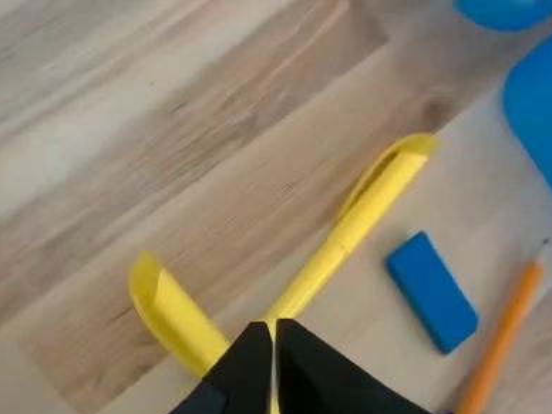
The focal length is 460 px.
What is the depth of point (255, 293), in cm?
17.8
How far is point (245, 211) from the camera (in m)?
0.179
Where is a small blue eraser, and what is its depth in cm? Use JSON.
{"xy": [431, 290], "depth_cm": 19.1}
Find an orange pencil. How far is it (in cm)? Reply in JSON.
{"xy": [502, 342], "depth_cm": 19.6}
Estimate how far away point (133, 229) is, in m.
0.170
